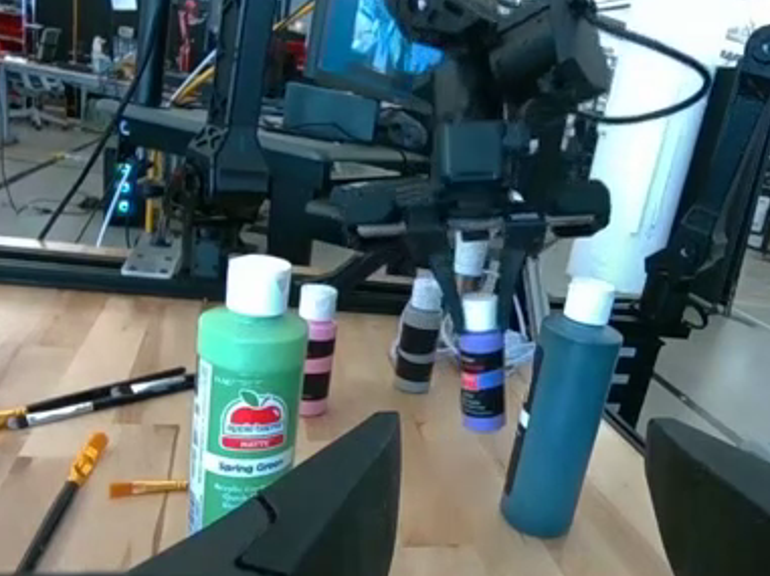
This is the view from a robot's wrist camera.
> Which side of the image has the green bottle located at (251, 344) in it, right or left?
left
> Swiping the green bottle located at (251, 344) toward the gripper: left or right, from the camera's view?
right
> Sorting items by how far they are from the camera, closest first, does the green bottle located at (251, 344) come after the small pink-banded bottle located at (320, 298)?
no
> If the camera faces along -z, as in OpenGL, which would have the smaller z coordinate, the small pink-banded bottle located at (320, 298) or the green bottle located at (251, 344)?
the small pink-banded bottle
